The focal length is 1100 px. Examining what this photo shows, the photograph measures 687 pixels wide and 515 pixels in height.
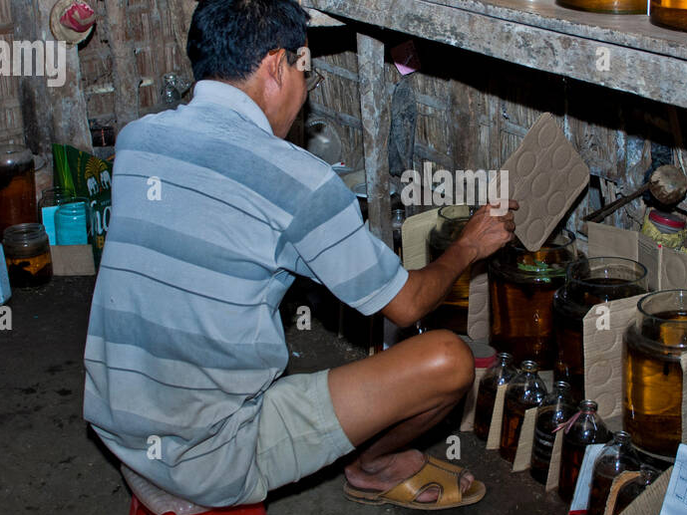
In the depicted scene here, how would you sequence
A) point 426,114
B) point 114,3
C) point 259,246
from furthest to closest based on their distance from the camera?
point 114,3
point 426,114
point 259,246

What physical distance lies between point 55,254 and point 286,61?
2.54m

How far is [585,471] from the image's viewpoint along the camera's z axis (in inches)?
120

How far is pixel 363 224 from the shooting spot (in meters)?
2.61

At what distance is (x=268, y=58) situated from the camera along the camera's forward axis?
265cm

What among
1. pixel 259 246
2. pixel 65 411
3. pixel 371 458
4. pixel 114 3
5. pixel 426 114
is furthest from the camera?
pixel 114 3

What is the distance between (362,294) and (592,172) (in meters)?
1.51

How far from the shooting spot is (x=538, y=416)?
10.7 ft

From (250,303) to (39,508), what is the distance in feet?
3.72

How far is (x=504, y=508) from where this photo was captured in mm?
3143

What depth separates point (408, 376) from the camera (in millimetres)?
2756

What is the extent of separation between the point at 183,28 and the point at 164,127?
339 cm

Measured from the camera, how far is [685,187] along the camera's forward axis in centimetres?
335

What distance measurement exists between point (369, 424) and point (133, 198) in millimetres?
803

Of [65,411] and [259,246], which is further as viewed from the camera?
[65,411]

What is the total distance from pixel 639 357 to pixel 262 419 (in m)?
1.05

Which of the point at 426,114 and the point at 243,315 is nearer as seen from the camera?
the point at 243,315

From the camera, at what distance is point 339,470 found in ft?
11.1

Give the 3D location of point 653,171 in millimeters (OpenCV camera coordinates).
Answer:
(988, -273, 3442)

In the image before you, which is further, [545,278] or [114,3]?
[114,3]

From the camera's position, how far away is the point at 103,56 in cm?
589

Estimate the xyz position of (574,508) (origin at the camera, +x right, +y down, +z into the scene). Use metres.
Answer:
(0.65, 0.71, 3.06)

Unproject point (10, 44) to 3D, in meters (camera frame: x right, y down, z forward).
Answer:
(-1.60, -1.04, 5.52)
